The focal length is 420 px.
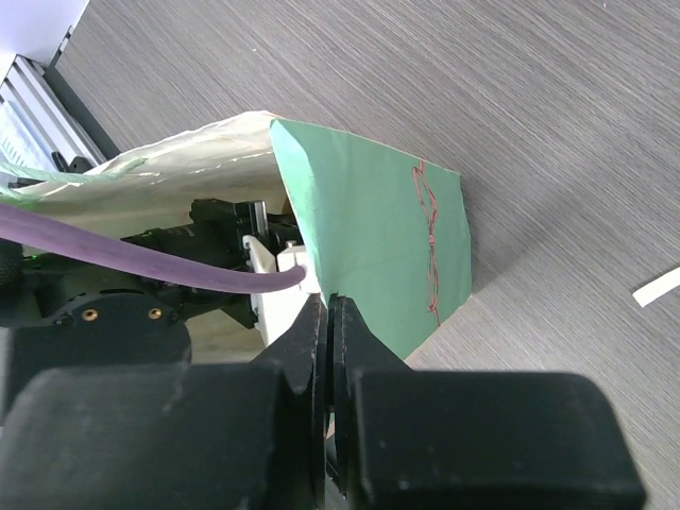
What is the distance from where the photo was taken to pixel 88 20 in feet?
1.837

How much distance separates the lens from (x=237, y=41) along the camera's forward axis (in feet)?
1.523

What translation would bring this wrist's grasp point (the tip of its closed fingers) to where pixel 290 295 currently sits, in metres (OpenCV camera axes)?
(-0.021, 0.001, 0.046)

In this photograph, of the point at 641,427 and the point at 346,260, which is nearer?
the point at 346,260

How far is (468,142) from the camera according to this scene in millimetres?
370

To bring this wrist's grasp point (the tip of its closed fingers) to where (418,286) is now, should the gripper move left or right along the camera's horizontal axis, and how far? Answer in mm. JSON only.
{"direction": "right", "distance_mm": 44}

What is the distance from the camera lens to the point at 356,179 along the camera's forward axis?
16.6cm

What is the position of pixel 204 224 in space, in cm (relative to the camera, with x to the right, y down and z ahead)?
(-8.3, -1.8, 25.3)

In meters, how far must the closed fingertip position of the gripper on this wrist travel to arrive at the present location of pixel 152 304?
0.072

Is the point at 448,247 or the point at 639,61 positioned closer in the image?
the point at 448,247

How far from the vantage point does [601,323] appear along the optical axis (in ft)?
1.097

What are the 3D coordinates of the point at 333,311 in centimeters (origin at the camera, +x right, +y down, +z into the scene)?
(-0.3, 1.7, 12.2)

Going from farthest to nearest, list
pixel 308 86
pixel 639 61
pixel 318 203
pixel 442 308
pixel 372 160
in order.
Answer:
pixel 308 86, pixel 639 61, pixel 442 308, pixel 372 160, pixel 318 203

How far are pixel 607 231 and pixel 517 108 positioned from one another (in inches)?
4.90

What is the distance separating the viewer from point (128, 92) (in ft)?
1.756

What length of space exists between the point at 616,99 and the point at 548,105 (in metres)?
0.048

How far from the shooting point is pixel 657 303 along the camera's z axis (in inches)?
12.55

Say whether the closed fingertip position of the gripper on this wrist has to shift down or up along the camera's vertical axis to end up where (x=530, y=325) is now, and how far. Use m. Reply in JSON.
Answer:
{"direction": "down", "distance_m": 0.043}

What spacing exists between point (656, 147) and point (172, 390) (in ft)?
1.282

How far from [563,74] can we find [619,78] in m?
0.040

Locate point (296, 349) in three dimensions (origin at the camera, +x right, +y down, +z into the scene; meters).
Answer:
(-0.010, 0.021, 0.093)

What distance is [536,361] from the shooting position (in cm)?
35.5

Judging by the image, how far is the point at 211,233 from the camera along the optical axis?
248 mm

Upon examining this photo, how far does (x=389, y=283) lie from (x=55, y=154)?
0.607 meters

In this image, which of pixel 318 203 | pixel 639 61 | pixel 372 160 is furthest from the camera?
pixel 639 61

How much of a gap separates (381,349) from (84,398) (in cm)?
6.8

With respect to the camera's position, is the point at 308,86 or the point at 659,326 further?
the point at 308,86
